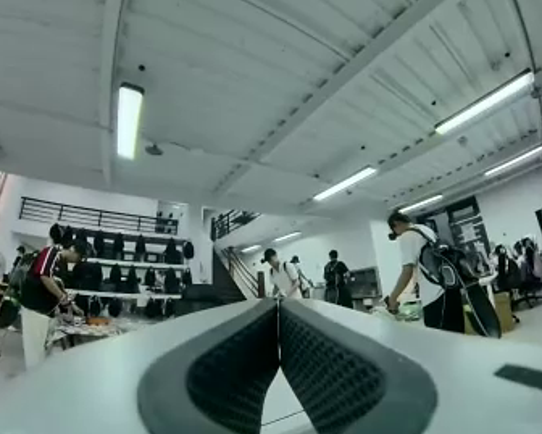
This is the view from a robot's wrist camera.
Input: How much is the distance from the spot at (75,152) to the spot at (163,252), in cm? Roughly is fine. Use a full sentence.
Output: Taking depth into account, the spot at (75,152) and the spot at (163,252) are 198 centimetres apart.
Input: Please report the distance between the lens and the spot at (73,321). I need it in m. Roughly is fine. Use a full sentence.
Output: Seen from the camera, the spot at (73,321) lies at a depth of 2.31 metres.
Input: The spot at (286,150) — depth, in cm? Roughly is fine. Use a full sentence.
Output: Seen from the camera, the spot at (286,150) lies at a depth of 337 centimetres.
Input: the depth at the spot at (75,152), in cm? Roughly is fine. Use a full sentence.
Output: The spot at (75,152) appears at a camera distance of 290 centimetres.
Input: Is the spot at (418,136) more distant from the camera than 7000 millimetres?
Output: no
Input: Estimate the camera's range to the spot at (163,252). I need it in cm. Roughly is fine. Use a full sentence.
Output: The range from the camera to the spot at (163,252) is 344 centimetres.
